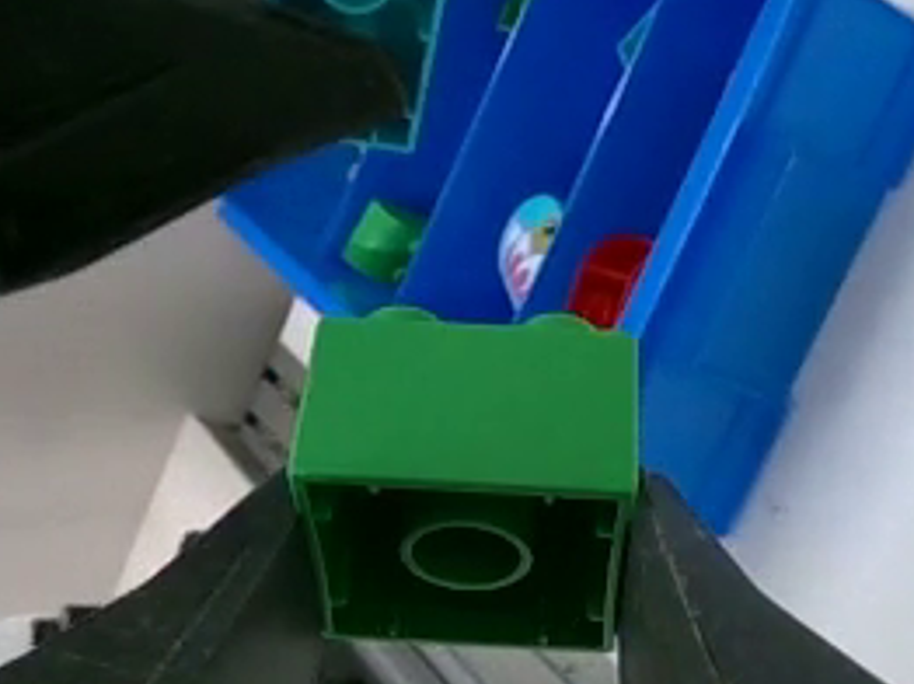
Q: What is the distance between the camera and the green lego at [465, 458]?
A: Close to 12.4 centimetres.
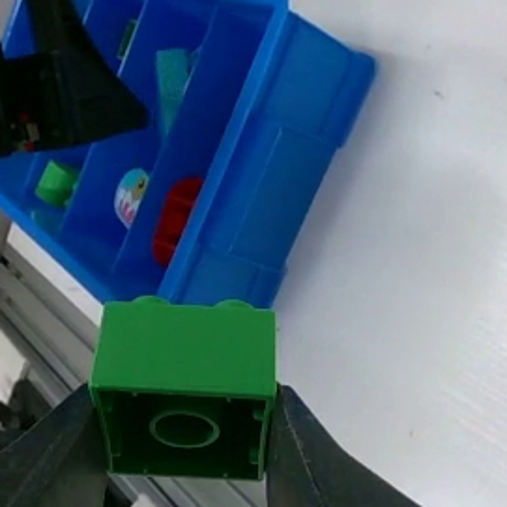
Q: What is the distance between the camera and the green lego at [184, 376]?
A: Close to 12.4 centimetres.
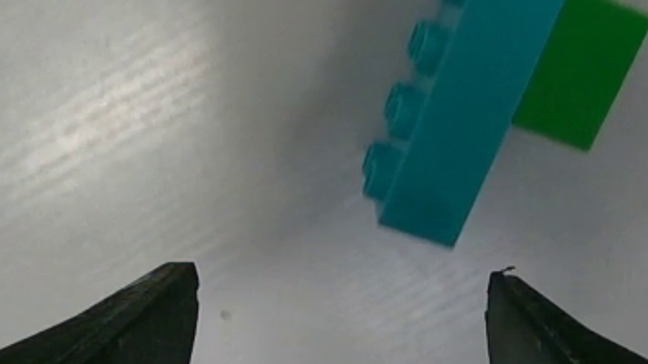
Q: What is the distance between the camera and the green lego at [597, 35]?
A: Close to 15.0 centimetres.
